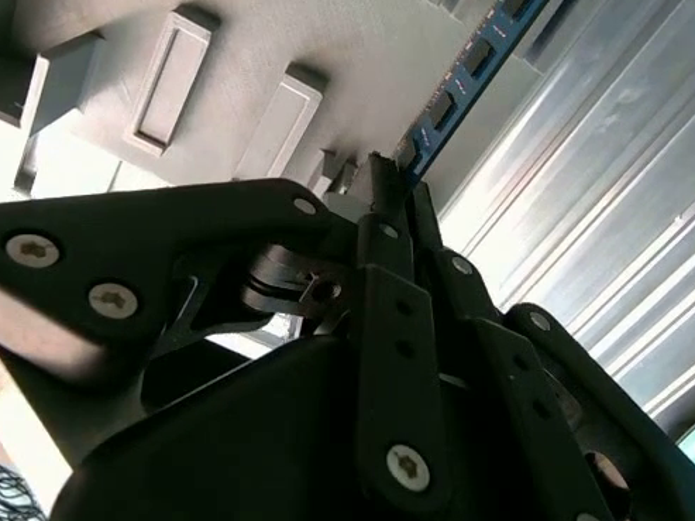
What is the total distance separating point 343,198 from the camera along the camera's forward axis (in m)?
0.142

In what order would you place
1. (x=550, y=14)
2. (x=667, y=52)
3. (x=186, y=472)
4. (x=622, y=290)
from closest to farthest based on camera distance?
(x=186, y=472), (x=550, y=14), (x=667, y=52), (x=622, y=290)

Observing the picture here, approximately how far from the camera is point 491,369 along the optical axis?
0.093 meters

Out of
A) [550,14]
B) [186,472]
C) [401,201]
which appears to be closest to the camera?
[186,472]

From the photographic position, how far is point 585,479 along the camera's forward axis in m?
0.078

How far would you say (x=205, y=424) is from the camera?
6.8 centimetres

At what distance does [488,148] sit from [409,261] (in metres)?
0.143

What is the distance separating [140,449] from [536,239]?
237 mm

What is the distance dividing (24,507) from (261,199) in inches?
73.99

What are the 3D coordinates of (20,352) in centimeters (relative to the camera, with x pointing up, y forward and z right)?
(-1.2, 7.3, -4.3)

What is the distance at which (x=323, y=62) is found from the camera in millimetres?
220

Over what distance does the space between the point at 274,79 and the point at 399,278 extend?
0.484ft

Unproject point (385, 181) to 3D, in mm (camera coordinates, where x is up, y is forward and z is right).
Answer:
(22, 153, 10)

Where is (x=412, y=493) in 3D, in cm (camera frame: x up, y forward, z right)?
(-2.7, 6.5, 0.7)

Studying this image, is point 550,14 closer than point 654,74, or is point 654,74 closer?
point 550,14

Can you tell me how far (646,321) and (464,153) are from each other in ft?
0.466

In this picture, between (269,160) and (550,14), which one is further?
(269,160)

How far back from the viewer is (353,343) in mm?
88

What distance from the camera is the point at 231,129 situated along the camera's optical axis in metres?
0.236

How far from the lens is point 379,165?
0.530 ft

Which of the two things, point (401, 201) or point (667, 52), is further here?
point (667, 52)

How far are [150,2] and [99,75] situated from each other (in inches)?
1.52

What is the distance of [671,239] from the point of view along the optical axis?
266 mm
